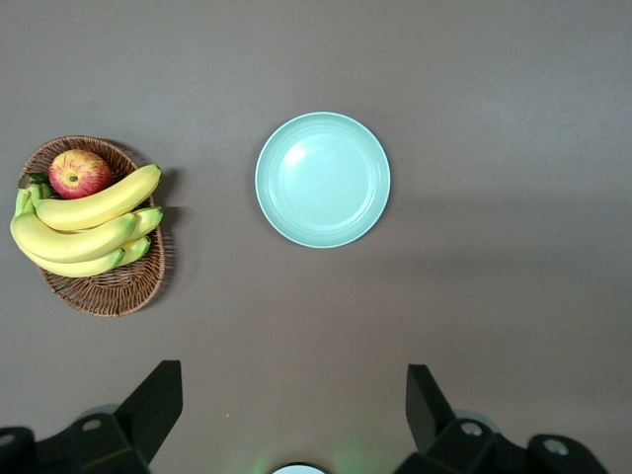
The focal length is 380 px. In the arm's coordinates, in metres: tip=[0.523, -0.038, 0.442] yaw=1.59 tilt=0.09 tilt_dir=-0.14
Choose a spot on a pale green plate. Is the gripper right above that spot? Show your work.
Pale green plate: at (322, 179)
Spot straight below the gripper: (316, 232)
Error right in the picture ≈ 0.011 m
Error up in the picture ≈ 0.081 m
Picture right, in the arm's axes = (cos(yaw), sin(yaw)) = (cos(1.59), sin(1.59)) = (-0.019, 1.000)
Picture up, in the arm's axes = (-sin(yaw), cos(yaw)) = (-1.000, -0.019)
Move = error right · picture right + error up · picture up = 0.011 · (-0.019, 1.000) + 0.081 · (-1.000, -0.019) = (-0.081, 0.009) m
Target = tip + move = (0.523, -0.038) + (-0.081, 0.009) = (0.442, -0.029) m
Length of the move = √((-0.081)² + 0.009²) = 0.081 m
Lined up (within 0.02 m)? 0.081 ≥ 0.02, so no
